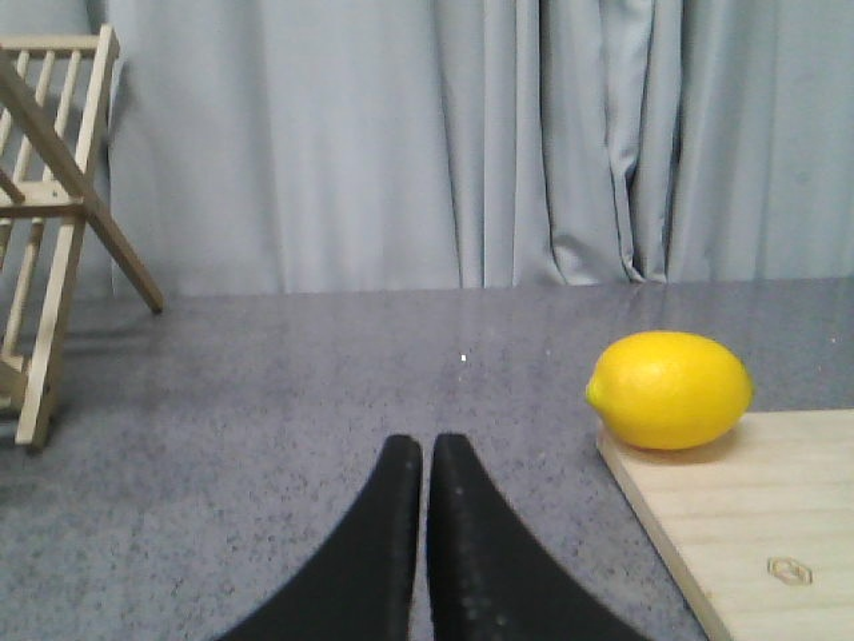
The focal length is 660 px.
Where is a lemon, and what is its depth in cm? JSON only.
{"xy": [669, 390], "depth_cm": 33.7}
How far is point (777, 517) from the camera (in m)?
0.313
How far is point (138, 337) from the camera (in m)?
0.605
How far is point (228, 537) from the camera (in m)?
0.334
